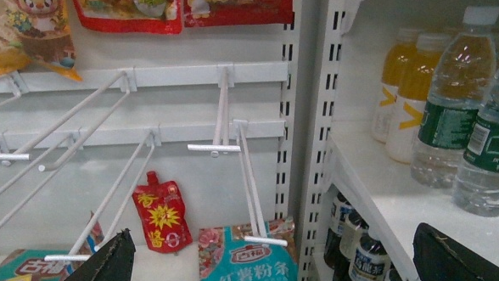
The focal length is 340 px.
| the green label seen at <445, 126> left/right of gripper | right |
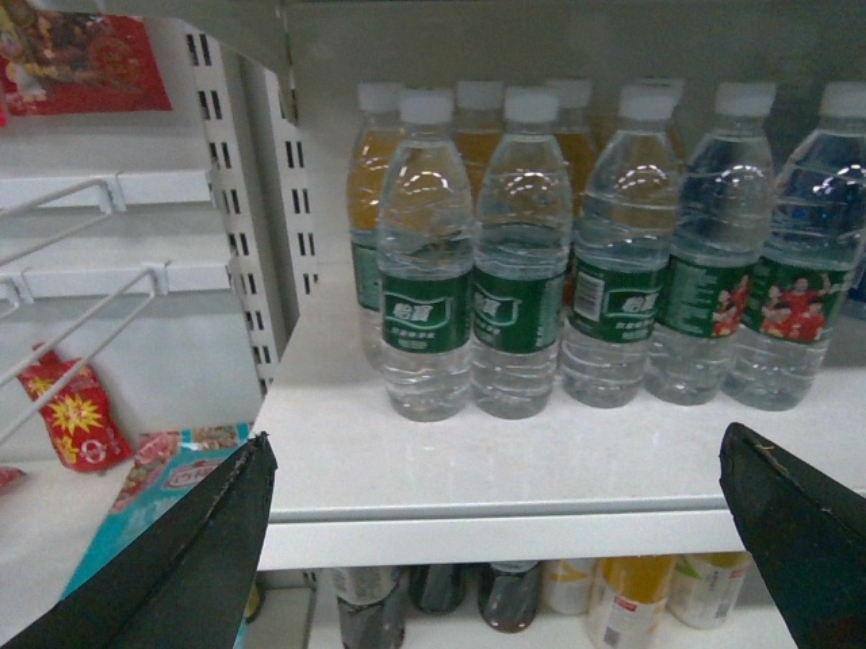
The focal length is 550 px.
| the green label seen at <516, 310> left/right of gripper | right |
